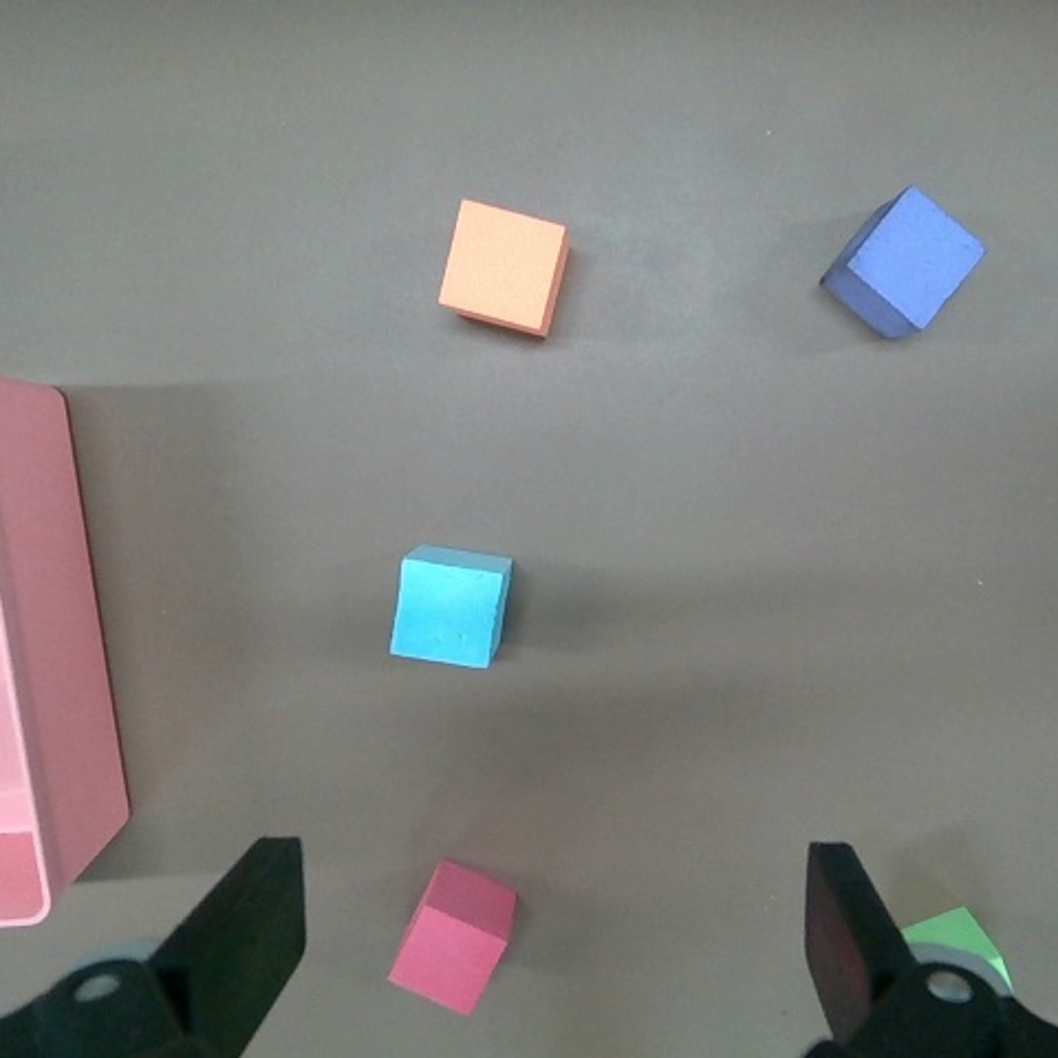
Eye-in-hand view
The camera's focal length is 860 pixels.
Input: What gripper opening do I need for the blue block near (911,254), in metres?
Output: The blue block near (911,254) is approximately 0.064 meters in width.
